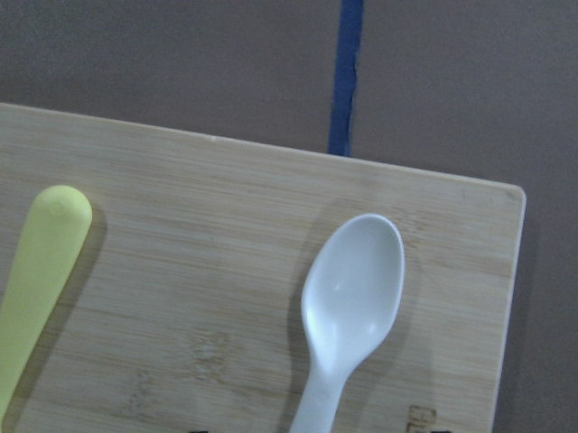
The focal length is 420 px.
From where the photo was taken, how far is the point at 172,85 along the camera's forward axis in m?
0.178

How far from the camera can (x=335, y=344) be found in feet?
0.487

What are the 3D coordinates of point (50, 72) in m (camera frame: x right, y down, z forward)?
(-0.103, -0.063, 0.180)

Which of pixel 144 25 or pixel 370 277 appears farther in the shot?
pixel 144 25

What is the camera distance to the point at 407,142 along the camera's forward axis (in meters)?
0.173

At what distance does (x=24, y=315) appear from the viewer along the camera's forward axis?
16.1 centimetres

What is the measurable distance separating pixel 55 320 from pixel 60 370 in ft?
0.064

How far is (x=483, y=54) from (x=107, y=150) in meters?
0.158

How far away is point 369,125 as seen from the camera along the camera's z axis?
6.84 inches

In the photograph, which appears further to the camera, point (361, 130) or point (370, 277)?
point (361, 130)

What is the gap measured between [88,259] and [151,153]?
1.90 inches

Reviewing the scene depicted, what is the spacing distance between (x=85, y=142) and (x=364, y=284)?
4.80 inches

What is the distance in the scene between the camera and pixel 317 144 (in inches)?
6.88

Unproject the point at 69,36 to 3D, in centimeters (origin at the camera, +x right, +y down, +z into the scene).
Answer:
(-9.5, -7.9, 18.1)

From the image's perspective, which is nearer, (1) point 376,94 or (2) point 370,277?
(2) point 370,277

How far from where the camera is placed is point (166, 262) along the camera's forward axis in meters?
0.164

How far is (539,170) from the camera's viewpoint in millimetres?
170

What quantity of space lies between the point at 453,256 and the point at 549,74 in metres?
0.088

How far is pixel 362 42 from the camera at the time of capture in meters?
0.176

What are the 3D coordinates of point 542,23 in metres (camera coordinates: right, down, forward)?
(0.105, -0.082, 0.173)
